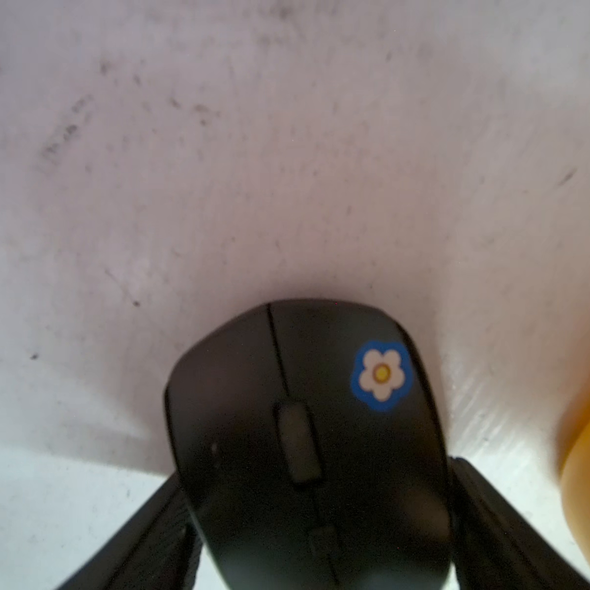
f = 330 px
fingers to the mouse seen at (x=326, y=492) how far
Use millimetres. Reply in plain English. Measured from the fingertips, the mouse seen at (x=326, y=492) is 24 mm away.
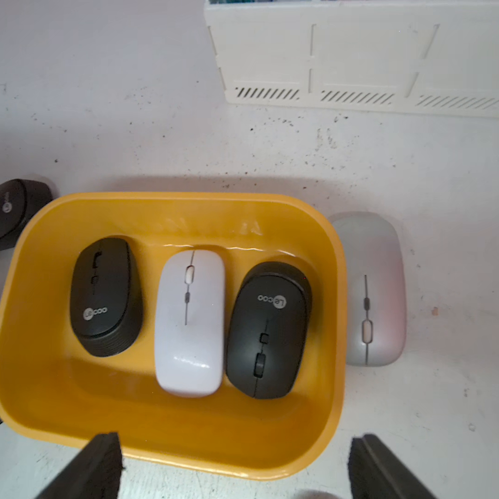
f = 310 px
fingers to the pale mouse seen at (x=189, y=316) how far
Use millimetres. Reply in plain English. Measured from the fingertips, the pale mouse seen at (x=189, y=316) is 156 mm away.
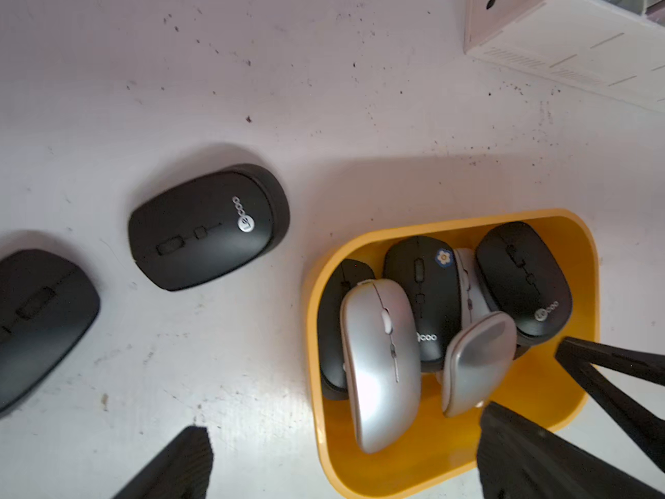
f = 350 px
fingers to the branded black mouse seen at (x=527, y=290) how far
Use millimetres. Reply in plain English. Measured from the fingertips, the branded black mouse seen at (x=527, y=290) is 220 mm away.
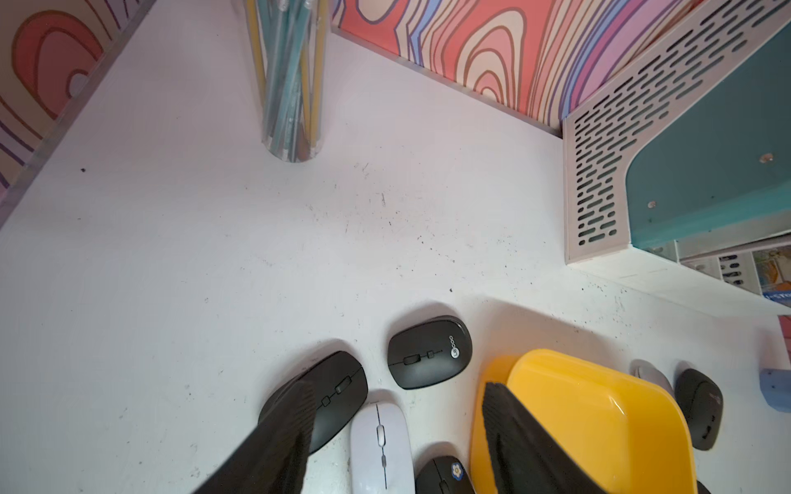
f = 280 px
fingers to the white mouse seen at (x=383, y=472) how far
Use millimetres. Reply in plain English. Measured from the fingertips, the white mouse seen at (x=383, y=472) is 204 mm away.
